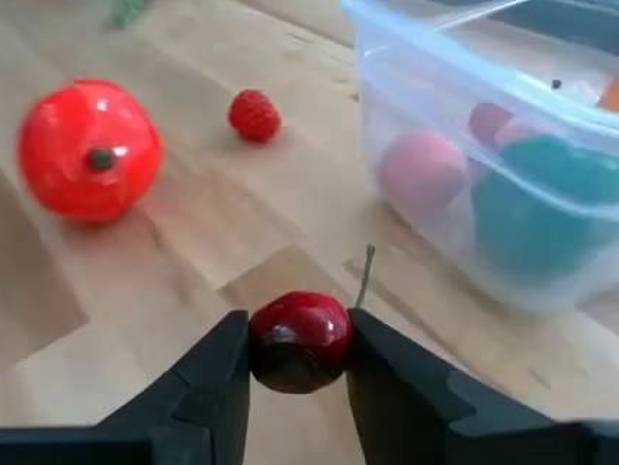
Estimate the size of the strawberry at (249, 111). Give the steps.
True size ~ 2.7 cm
Endpoints: (236, 95), (270, 137)
Apparent size = sqrt((270 - 236)**2 + (137 - 95)**2) = 54 px
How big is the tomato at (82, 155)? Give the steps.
True size ~ 5.7 cm
Endpoints: (38, 200), (136, 102)
Apparent size = sqrt((136 - 38)**2 + (200 - 102)**2) = 139 px
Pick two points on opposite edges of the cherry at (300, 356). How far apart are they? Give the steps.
True size ~ 2.1 cm
Endpoints: (300, 291), (300, 393)
Apparent size = 393 - 291 = 102 px
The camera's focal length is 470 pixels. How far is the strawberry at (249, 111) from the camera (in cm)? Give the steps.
Depth = focal length * true size / apparent size = 470 * 2.7 / 54 = 23.5 cm
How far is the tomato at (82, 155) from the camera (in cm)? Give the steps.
Depth = focal length * true size / apparent size = 470 * 5.7 / 139 = 19.3 cm
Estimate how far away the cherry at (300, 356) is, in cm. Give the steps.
Depth = focal length * true size / apparent size = 470 * 2.1 / 102 = 9.7 cm
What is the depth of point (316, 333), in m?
0.093
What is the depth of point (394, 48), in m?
0.133
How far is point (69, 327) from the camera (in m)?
0.174
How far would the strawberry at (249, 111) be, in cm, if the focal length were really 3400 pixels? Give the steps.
Depth = focal length * true size / apparent size = 3400 * 2.7 / 54 = 170.0 cm
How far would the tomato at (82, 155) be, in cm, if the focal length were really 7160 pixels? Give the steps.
Depth = focal length * true size / apparent size = 7160 * 5.7 / 139 = 293.6 cm
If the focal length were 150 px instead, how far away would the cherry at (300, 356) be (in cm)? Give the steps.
Depth = focal length * true size / apparent size = 150 * 2.1 / 102 = 3.1 cm
